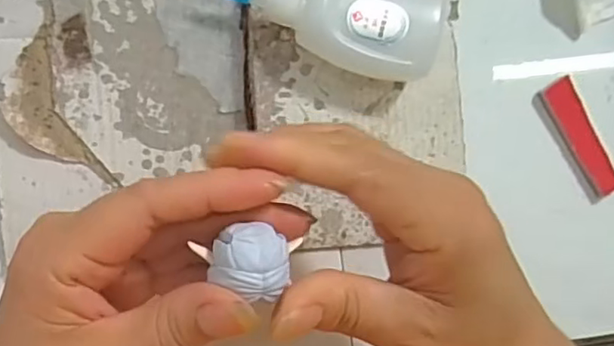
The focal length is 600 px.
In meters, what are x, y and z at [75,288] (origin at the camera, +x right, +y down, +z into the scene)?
(-0.073, 0.036, 0.179)

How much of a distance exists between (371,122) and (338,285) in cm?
13.5

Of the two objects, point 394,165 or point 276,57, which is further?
point 276,57

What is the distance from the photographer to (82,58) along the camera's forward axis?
0.281 metres

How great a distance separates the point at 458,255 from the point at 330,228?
0.116 meters

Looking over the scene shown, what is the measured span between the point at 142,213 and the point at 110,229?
11 millimetres

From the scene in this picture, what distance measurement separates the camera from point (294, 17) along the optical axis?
0.283m

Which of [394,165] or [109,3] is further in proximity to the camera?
[109,3]

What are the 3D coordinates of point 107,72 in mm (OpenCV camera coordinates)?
(-97, -49, 284)

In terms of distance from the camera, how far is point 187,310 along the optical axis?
18.2 cm

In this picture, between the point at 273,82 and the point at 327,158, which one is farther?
the point at 273,82

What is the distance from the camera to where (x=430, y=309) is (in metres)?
0.202

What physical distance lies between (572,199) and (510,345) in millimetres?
151

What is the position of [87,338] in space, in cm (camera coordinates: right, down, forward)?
(-6.9, 5.2, 17.9)

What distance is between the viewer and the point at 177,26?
29.1cm

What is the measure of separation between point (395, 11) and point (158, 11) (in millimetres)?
111

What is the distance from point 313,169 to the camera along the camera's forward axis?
19.3cm

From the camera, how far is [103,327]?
0.182m

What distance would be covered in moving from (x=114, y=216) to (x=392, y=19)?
0.546ft

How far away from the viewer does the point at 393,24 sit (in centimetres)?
28.5

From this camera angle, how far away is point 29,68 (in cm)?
27.6
